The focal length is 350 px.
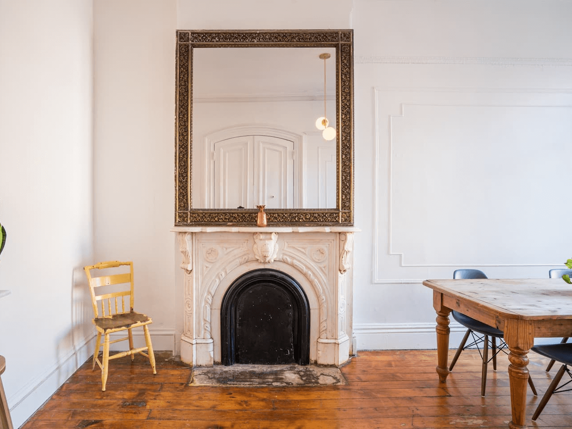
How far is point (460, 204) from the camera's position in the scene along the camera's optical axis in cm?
388

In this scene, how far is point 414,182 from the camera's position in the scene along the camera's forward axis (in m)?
3.84

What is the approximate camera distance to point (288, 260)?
341cm

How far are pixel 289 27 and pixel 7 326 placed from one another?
3.39 metres

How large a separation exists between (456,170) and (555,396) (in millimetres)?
2185

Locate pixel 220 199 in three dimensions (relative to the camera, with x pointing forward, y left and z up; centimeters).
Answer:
(338, 62, 14)

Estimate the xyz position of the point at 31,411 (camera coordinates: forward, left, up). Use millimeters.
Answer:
(2481, 1811, -1406)

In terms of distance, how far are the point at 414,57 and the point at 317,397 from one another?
345 cm

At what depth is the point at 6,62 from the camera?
88.7 inches

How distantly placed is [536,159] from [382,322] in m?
2.45

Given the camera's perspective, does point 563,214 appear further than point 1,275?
Yes

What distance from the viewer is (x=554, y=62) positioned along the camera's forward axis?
3.92 metres

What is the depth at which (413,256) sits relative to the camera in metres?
3.85

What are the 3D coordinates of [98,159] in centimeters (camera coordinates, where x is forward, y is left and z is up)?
(361, 193, 56)

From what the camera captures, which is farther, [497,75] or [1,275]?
[497,75]

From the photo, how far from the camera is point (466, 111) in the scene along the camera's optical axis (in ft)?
12.7

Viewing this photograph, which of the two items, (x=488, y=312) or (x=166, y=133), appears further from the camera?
(x=166, y=133)

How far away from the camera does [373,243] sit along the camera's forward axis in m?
3.80

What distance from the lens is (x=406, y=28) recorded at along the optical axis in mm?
3812

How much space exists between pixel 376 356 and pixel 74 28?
427cm

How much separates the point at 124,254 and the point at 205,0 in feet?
8.76
